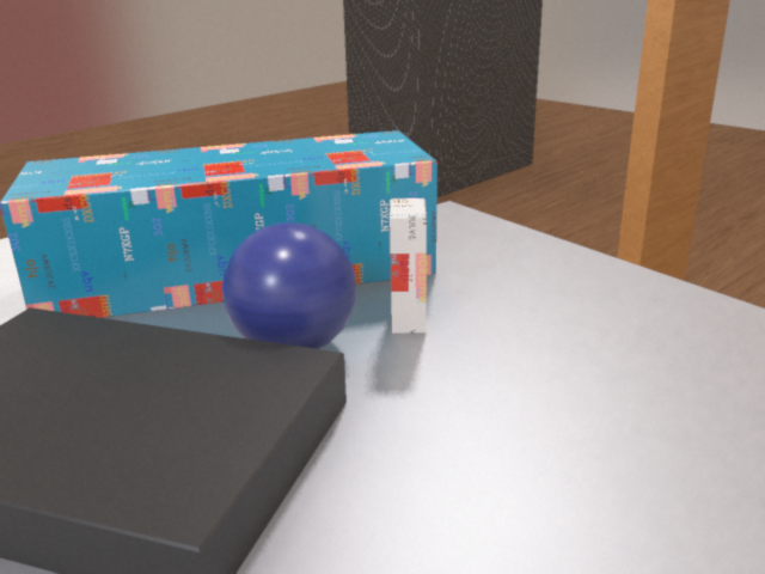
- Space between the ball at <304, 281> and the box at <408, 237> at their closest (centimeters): 1.9 cm
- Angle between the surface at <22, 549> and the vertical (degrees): 0°
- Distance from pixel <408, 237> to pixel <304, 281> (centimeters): 6.2 cm
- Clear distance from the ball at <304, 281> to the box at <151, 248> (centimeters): 3.2 cm
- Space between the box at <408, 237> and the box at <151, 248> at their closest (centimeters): 3.9 cm
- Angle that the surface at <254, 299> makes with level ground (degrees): 76°
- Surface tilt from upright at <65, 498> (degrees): 90°
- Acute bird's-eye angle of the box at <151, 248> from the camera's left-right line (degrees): 15°
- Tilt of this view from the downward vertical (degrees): 65°
